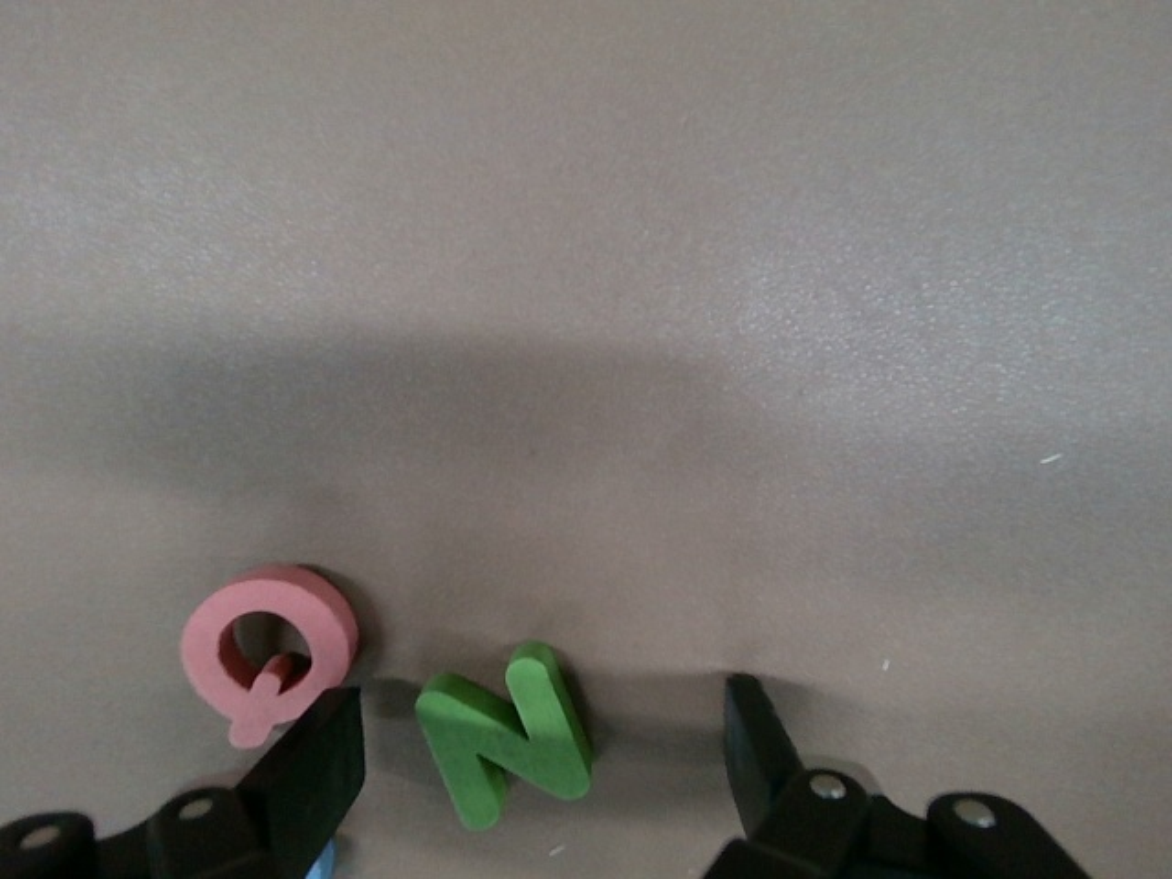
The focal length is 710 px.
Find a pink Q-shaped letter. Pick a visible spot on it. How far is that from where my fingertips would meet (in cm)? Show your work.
Where the fingertips would meet: at (543, 700), depth ≈ 16.4 cm
Pink Q-shaped letter: at (253, 696), depth ≈ 14.7 cm
Forward = object depth - fingertip depth = 14.7 - 16.4 = -1.7 cm
Right of the fingertips ≈ -5.9 cm
Down from the fingertips ≈ -0.7 cm
Total distance = √(forward² + right² + down²) = √((-1.7)² + (-5.9)² + (-0.7)²) = 6.2 cm
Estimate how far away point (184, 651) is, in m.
0.146
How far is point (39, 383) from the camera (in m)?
0.150
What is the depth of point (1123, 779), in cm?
14.6
